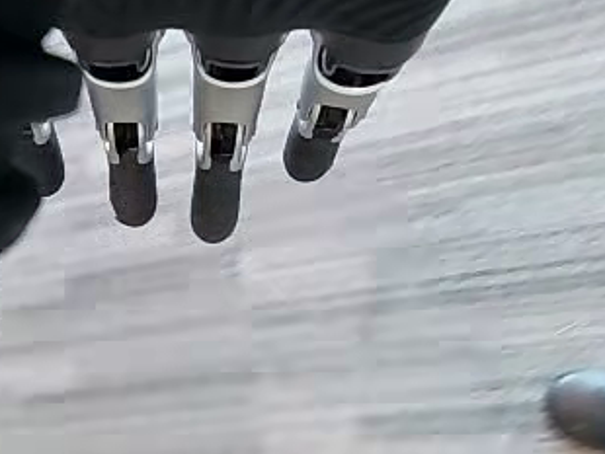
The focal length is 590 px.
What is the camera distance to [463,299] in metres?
0.58

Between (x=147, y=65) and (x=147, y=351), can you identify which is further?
(x=147, y=351)

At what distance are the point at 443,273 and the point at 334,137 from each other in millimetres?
454

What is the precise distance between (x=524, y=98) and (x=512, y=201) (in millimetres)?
99

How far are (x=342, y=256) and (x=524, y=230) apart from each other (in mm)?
157

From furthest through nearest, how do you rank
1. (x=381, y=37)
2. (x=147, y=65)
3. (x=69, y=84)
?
(x=147, y=65), (x=381, y=37), (x=69, y=84)

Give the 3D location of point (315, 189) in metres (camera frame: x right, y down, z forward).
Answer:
(0.011, -0.038, 0.621)

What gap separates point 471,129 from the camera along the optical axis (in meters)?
0.61

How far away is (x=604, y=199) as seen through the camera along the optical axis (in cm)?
57.5

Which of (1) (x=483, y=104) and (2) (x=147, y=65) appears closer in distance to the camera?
(2) (x=147, y=65)

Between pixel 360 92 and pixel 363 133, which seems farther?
pixel 363 133

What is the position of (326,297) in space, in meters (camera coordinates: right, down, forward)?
(0.022, 0.069, 0.597)

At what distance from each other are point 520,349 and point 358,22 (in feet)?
1.75

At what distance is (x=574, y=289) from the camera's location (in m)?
0.56

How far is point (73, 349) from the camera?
2.074 ft

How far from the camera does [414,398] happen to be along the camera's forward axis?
0.56 metres

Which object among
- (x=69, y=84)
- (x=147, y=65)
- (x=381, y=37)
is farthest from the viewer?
(x=147, y=65)

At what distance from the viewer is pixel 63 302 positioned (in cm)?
64.8

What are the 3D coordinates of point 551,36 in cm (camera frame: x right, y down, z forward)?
(22.3, -17.6, 61.3)

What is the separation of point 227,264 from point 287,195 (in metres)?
0.10

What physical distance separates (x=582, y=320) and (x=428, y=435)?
16.1 cm

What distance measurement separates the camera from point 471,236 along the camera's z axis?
0.59m

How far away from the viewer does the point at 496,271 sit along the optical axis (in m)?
0.58
